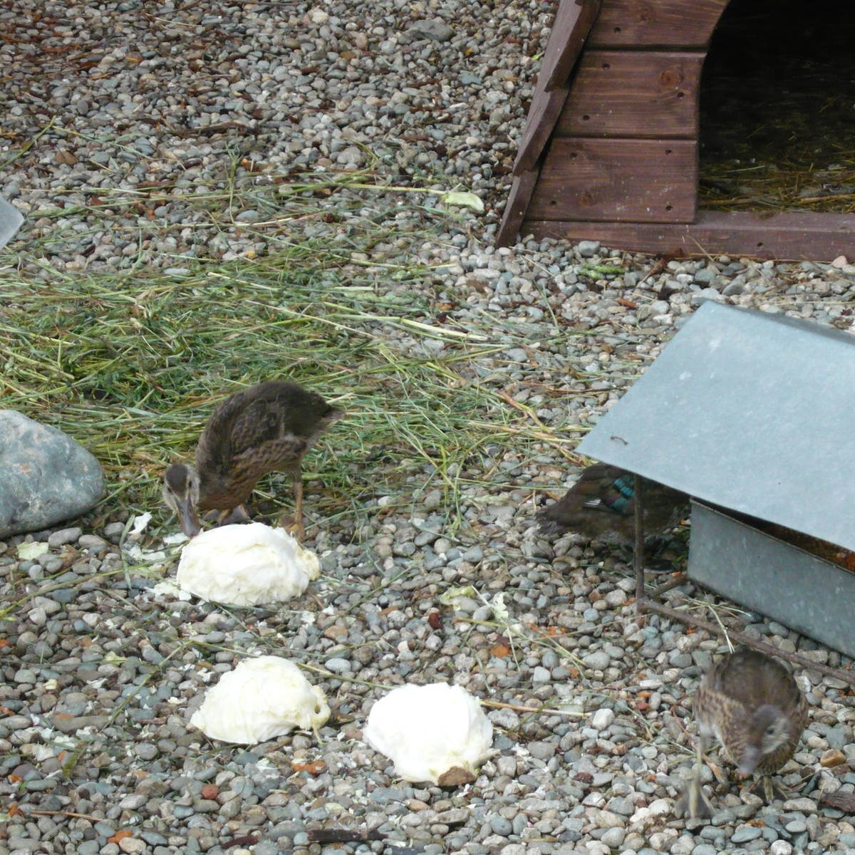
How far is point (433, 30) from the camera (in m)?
5.68
